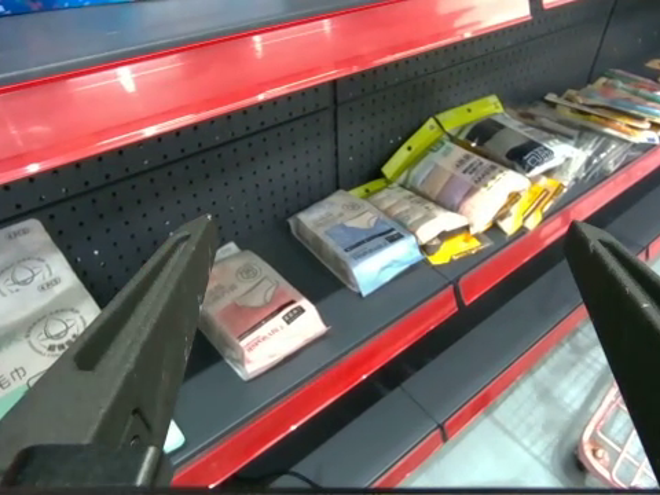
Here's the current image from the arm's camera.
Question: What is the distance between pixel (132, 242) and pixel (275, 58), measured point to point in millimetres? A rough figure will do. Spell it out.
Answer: four hundred ninety-one millimetres

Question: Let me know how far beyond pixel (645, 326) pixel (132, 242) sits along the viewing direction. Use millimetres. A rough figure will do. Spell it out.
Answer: six hundred millimetres

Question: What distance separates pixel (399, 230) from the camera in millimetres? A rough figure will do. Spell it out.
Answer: seven hundred eight millimetres

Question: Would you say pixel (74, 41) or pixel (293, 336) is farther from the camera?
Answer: pixel (293, 336)

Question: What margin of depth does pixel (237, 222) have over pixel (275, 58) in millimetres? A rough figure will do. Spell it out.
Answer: four hundred eighty-three millimetres

